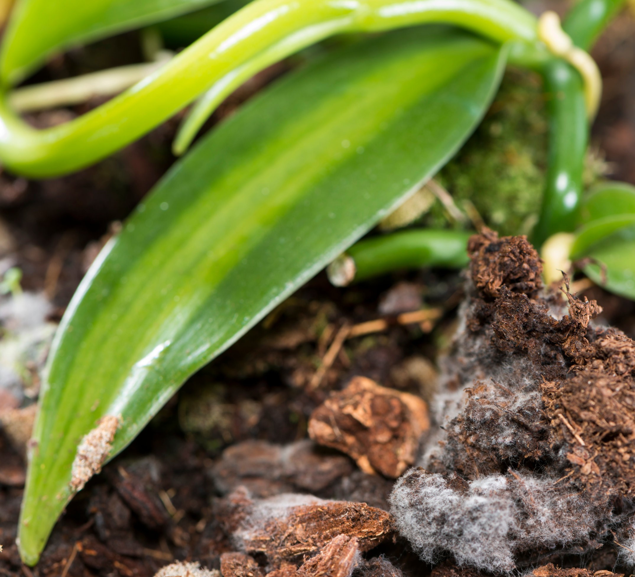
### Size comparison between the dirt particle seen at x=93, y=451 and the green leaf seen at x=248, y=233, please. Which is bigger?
green leaf

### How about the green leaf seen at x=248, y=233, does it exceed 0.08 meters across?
No

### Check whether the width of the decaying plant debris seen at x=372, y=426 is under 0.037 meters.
Yes

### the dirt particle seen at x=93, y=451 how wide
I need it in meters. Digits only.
0.006

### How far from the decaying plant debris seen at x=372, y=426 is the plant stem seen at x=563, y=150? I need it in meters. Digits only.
0.081

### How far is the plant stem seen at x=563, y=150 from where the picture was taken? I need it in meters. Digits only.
0.171

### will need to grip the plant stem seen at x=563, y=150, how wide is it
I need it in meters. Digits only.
0.009

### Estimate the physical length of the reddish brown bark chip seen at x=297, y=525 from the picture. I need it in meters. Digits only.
0.032

